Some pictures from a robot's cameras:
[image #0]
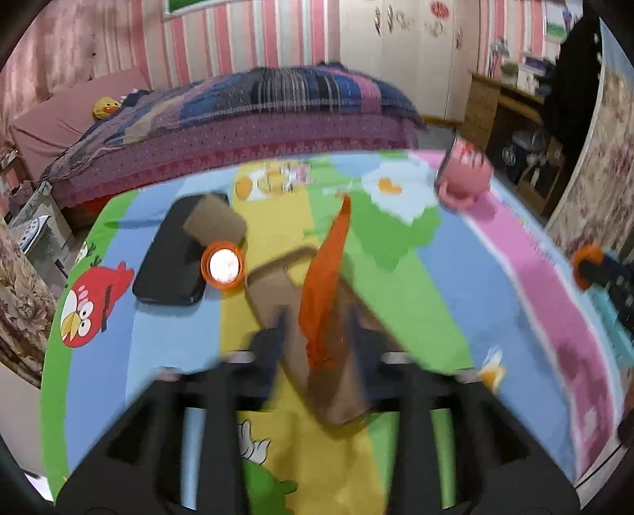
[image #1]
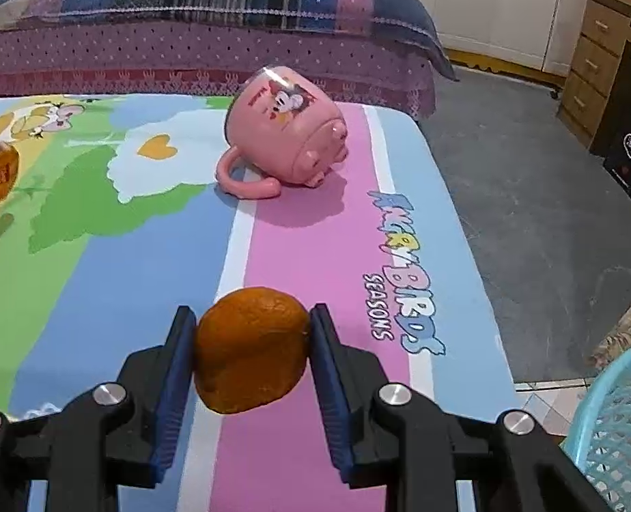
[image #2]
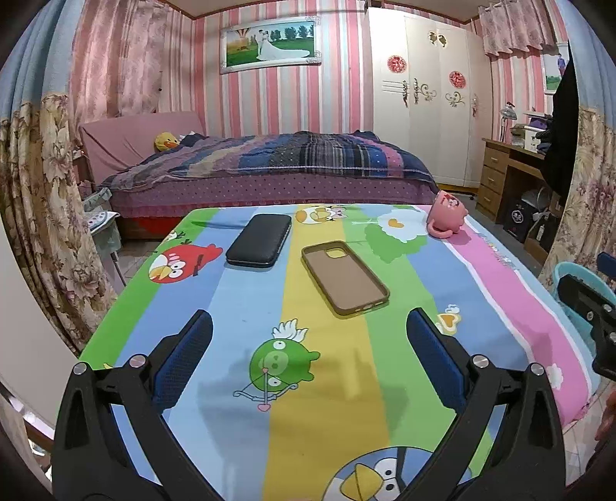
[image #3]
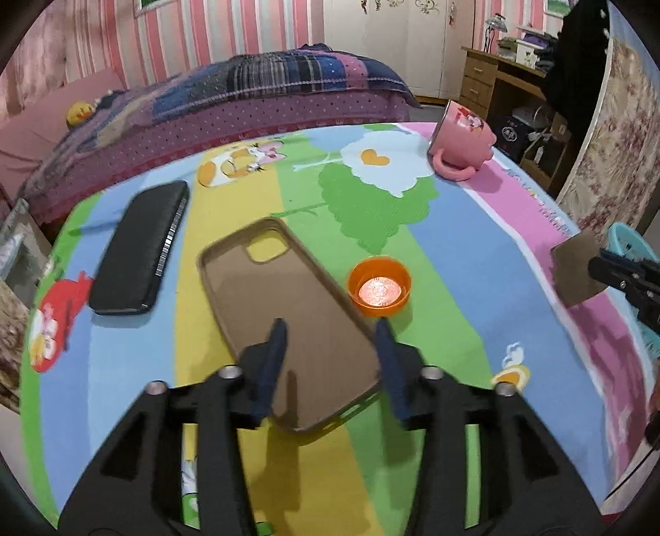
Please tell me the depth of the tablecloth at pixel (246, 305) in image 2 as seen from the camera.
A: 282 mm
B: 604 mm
A: 282 mm

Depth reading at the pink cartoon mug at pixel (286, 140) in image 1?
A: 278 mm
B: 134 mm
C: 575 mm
A: 278 mm

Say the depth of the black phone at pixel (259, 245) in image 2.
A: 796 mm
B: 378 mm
B: 378 mm

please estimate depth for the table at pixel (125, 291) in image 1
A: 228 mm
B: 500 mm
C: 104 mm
A: 228 mm

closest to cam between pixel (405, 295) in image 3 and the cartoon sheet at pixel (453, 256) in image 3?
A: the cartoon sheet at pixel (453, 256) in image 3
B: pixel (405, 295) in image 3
B: pixel (405, 295) in image 3

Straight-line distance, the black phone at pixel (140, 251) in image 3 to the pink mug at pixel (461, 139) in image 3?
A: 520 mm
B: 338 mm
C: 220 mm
B: 338 mm

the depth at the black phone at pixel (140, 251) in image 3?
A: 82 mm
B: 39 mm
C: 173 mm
C: 173 mm

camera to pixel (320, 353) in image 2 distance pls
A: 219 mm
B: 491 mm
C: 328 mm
A: 219 mm

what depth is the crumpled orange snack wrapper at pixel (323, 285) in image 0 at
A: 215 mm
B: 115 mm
B: 115 mm

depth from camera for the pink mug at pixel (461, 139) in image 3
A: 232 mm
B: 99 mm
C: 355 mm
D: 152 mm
A: 232 mm

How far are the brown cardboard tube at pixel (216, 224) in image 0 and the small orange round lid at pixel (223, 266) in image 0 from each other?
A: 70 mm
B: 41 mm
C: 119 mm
B: 41 mm

